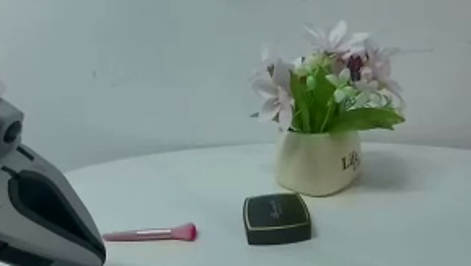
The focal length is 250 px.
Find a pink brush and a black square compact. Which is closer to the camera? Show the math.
Pink brush: pixel (152, 235), depth: about 26.0 cm
Black square compact: pixel (276, 219), depth: about 22.7 cm
Depths: 22.7 < 26.0
Closer: black square compact
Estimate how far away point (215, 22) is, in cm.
44.7
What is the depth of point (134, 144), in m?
0.603
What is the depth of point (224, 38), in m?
0.454
